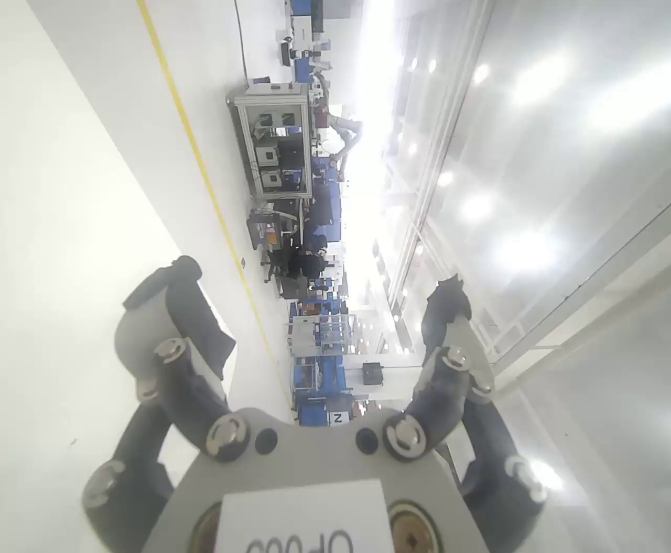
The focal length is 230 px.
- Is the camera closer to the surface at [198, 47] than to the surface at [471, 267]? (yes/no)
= Yes.
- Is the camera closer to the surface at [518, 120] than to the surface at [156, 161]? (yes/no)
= No.
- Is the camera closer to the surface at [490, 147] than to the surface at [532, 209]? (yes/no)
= No.
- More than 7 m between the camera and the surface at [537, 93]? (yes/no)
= No.
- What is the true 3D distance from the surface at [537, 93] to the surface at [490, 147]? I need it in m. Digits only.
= 0.98
